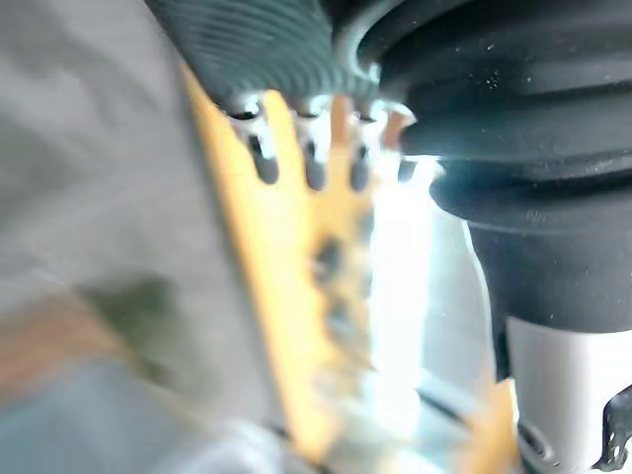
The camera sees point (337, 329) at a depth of 90.9 cm.
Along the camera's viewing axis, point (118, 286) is 58.0 cm out.
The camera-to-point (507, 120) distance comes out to 5.5 cm.
